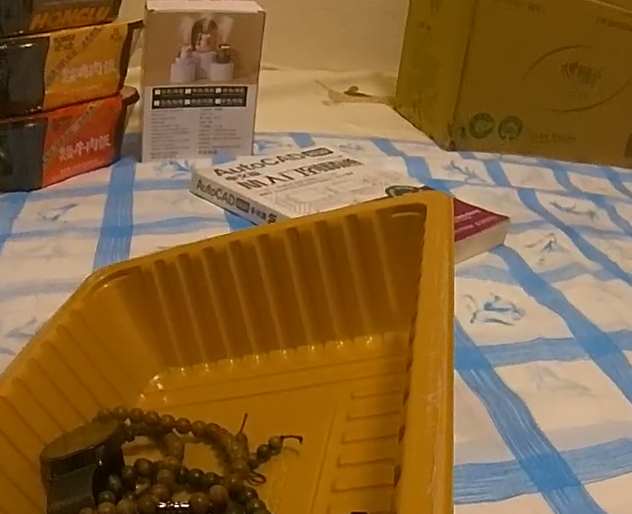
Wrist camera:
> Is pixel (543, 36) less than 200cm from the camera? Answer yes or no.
Yes
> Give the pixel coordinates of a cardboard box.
(552, 59)
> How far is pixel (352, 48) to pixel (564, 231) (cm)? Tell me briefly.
~81.5cm
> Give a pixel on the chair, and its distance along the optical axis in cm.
I can't tell, because I don't see any chair.
